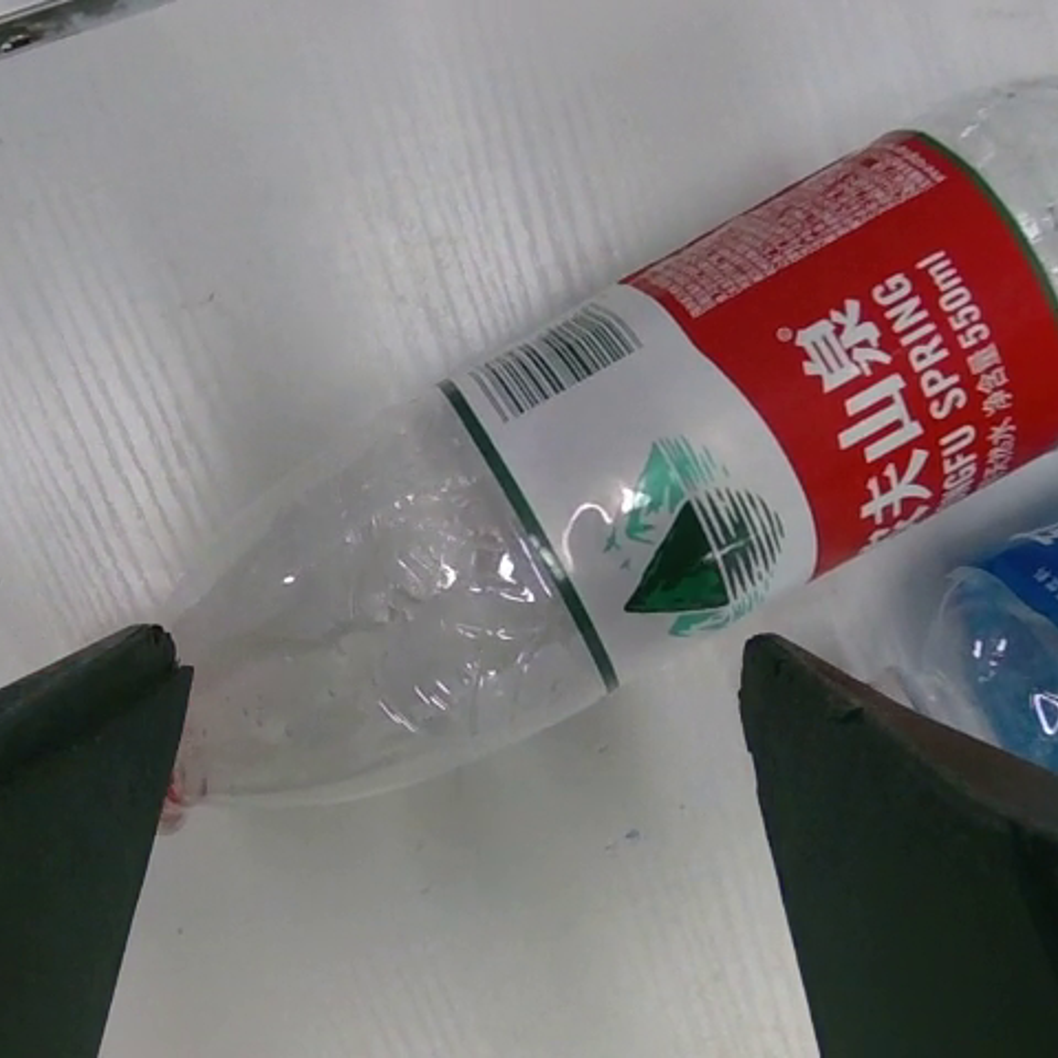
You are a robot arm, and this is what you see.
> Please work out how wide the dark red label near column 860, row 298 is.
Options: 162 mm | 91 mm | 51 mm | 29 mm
51 mm
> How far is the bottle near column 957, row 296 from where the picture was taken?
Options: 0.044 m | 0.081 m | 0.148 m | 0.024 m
0.148 m
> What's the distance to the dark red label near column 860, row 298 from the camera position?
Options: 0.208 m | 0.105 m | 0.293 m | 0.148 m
0.148 m
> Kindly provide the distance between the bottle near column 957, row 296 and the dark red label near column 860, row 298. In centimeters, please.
1.5 cm
